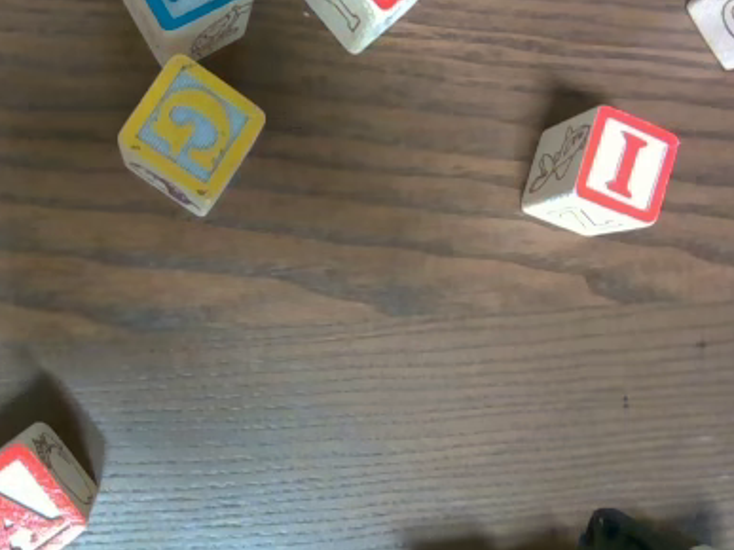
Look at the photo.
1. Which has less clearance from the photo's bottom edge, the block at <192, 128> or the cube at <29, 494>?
The cube.
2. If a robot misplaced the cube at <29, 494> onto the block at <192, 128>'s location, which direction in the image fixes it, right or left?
Left.
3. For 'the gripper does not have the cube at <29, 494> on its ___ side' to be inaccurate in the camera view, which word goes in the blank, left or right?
Left.
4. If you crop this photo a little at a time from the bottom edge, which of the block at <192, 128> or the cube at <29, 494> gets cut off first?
The cube.
